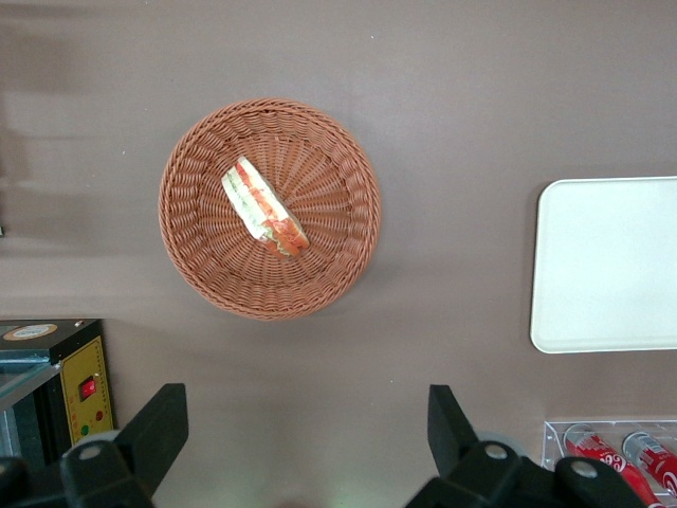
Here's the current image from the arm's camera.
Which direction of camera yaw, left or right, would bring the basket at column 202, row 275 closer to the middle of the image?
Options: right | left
left
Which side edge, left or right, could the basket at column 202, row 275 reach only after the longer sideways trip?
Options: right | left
right
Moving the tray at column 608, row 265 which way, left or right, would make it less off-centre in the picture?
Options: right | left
left
